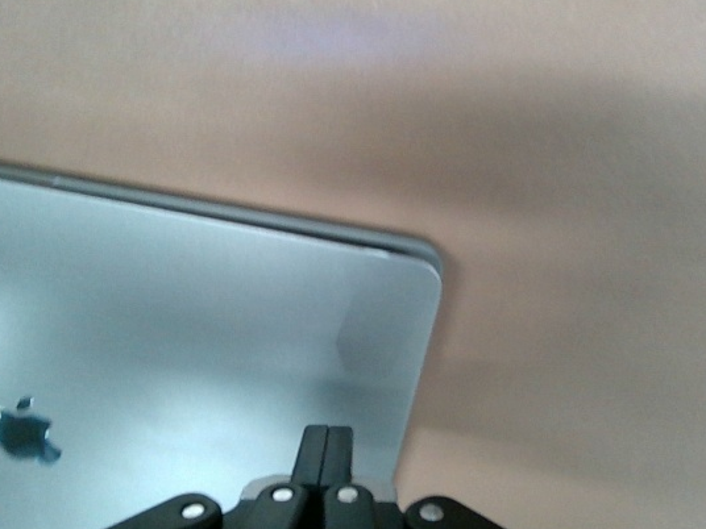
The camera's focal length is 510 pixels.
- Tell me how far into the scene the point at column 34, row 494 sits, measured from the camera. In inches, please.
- Somewhere near 8.9 in.
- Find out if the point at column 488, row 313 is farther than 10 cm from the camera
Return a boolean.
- True
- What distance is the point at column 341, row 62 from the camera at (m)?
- Somewhere near 0.146 m.
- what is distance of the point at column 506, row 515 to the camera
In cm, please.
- It's roughly 21.7 cm from the lens.
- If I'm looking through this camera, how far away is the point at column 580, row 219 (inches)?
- Approximately 6.2 in.
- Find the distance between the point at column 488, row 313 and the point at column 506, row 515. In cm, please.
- About 10.3 cm, straight-line.
